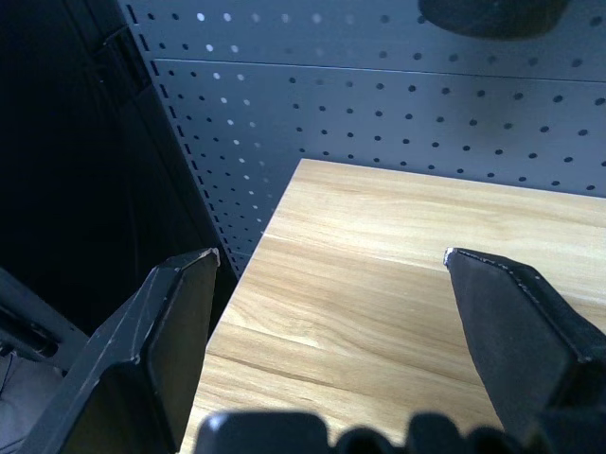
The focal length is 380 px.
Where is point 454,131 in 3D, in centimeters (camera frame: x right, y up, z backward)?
(12.3, 7.9, -30.1)

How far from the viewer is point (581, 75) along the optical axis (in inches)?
9.25

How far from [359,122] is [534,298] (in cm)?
28.0

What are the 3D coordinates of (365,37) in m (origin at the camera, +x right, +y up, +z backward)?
(0.047, 0.142, -0.273)

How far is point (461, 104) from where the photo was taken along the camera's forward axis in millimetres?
281

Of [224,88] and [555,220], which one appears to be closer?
[555,220]

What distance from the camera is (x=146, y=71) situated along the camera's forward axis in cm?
39.8

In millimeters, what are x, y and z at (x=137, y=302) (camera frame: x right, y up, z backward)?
(-31, -14, -71)

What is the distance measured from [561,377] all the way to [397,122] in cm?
28.1

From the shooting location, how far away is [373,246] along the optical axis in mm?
290

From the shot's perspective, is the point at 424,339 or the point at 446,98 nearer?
the point at 424,339

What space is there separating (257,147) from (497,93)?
0.234 meters

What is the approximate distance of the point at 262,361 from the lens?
0.238 metres

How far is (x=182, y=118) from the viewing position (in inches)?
16.36

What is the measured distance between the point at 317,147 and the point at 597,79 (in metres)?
0.220

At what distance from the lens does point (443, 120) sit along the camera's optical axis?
29.7cm

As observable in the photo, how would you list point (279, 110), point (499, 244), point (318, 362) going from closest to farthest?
point (318, 362), point (499, 244), point (279, 110)

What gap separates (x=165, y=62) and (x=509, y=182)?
0.339 m

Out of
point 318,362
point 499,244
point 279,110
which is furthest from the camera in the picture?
point 279,110

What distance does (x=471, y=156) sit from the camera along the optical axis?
31.3cm

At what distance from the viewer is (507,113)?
0.893 feet

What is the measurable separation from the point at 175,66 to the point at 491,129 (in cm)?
29.4
